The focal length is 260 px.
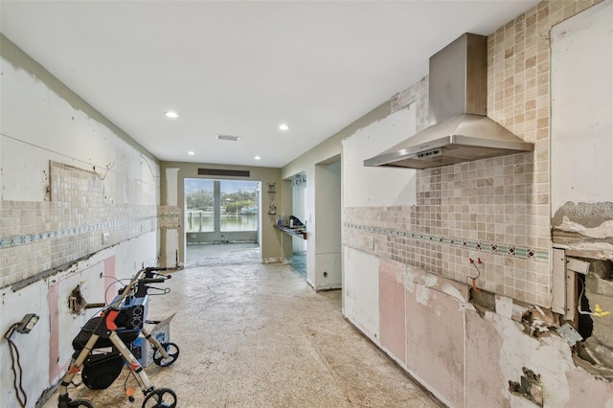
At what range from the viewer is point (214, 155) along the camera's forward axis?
541cm

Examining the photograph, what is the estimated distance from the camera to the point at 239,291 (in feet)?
14.6

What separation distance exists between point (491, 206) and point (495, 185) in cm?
13

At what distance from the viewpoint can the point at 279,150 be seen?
4922 millimetres

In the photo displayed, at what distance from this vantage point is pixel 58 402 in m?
1.72

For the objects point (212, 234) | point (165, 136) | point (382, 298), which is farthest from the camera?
point (212, 234)

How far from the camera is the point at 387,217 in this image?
2.56 meters

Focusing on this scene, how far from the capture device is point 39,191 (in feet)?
6.21

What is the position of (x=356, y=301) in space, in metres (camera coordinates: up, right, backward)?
(-1.16, 0.60, -3.10)

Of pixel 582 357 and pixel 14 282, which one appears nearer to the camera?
pixel 582 357

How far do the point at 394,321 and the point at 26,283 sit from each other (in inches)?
112

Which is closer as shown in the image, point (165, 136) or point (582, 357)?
point (582, 357)

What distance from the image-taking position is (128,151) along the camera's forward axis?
3.89 meters

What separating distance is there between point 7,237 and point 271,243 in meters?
5.32

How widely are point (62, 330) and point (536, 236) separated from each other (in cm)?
344

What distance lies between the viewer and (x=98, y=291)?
9.05 ft

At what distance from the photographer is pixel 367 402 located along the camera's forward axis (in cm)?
195

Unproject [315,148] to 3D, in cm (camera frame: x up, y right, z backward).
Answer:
(97, 16, -459)

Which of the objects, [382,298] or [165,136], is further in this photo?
[165,136]

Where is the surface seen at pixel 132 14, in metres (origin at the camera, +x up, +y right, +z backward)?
(1.03, -0.95, -1.42)

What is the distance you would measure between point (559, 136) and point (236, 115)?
2779 millimetres

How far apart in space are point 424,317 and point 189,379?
6.64 ft

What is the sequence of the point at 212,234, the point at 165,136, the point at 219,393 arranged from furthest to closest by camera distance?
the point at 212,234 > the point at 165,136 > the point at 219,393
